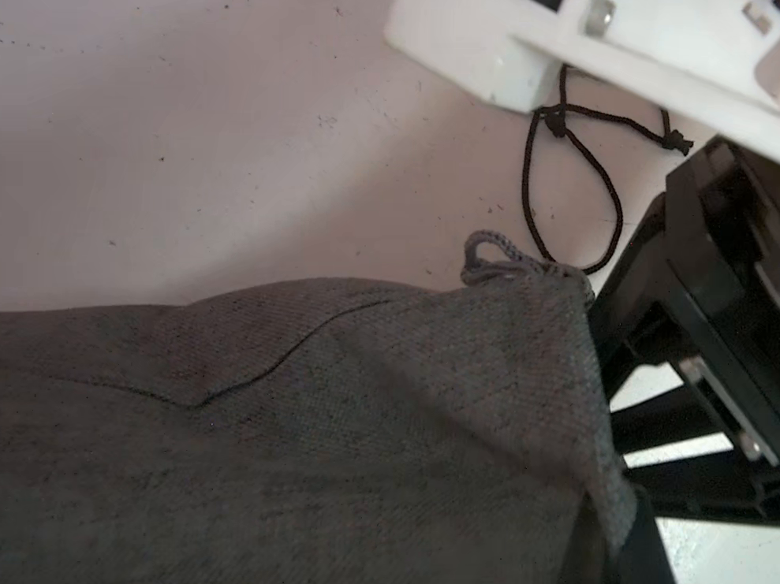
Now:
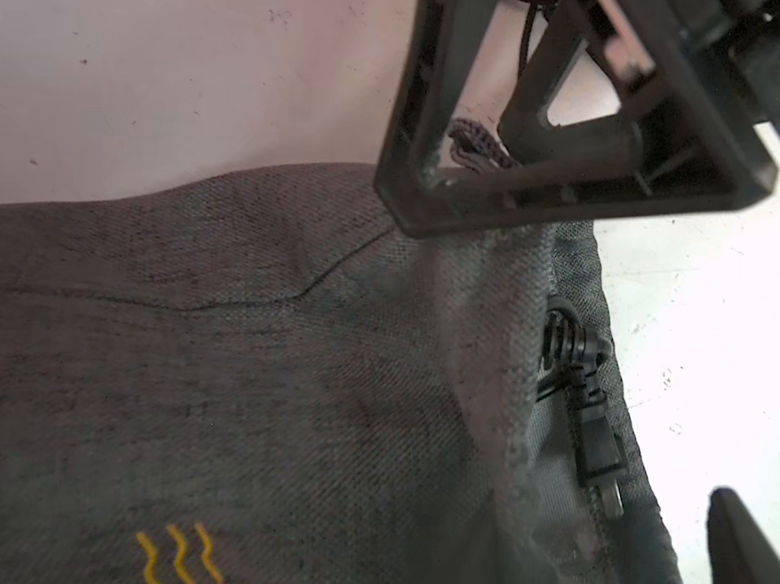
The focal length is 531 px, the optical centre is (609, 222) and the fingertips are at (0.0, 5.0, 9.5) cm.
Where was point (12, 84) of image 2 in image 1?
[100, 178]
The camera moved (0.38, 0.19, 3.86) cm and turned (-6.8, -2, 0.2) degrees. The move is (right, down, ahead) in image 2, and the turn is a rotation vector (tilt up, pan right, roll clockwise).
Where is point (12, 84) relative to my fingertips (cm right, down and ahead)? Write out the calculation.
Same point in image 1: (100, 178)
Lens distortion: small
Corrected for the turn = (100, 178) rotated by (6.8, 2, -0.2) degrees = (126, 118)
Shift in x = 126 - 12 = 114 px
Pixels from centre = 126 - 609 = -483 px
Depth = (focal length * move right - pixels from centre * move ahead) / shift = (531 * 0.38 - (-483) * 3.86) / 114 = (201.78 - (-1864.38)) / 114 = 2066.16 / 114 = 18.1 cm
Right of the camera: about -20.5 cm
Down from the camera: about -4.4 cm
From the fingertips = (right, down, depth) - fingertips = (-20.5, -4.4, 18.1) - (0.0, 5.0, 9.5) = (-20.5, -9.4, 8.6) cm
Would the fingertips close on that exact spot? no
